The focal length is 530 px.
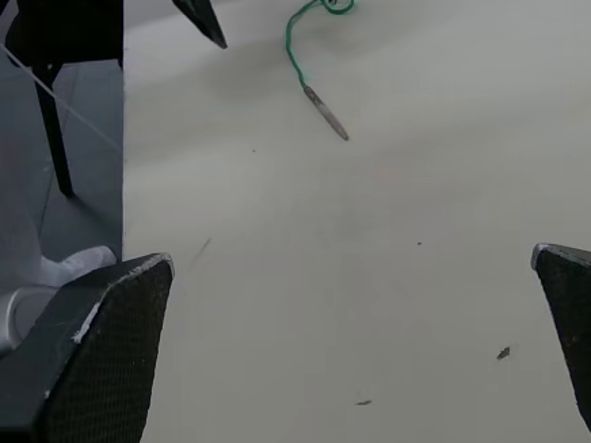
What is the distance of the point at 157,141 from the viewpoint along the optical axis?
1.123ft

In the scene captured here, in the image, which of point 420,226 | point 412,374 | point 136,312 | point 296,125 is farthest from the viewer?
point 296,125

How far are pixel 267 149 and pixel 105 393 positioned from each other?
0.854ft

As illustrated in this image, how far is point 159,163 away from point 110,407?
0.272 meters

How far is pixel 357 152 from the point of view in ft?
1.009

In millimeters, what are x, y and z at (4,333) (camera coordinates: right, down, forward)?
(-230, 89, 418)

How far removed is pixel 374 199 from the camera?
28.2 cm

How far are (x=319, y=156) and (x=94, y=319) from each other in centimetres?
25.1

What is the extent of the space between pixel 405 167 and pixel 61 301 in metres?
0.243

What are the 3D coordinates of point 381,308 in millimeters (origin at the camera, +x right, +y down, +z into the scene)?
(39, 39, 240)

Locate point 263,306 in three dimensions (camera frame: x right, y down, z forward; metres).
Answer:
(-0.015, 0.040, 0.252)

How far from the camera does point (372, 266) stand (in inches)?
10.05

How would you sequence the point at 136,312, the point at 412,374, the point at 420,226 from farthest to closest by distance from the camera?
the point at 420,226
the point at 412,374
the point at 136,312

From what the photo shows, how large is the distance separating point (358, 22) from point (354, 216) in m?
0.179

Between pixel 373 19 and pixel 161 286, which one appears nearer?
pixel 161 286

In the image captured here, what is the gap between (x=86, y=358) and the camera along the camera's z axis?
2.56 inches

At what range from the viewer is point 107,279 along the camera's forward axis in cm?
7.8

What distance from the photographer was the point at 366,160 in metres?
0.301

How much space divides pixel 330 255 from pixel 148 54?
23.8cm

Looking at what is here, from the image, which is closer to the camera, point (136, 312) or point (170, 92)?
point (136, 312)

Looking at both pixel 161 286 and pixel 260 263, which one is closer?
pixel 161 286

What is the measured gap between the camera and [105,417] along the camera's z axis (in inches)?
2.75

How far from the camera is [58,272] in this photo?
102.4cm
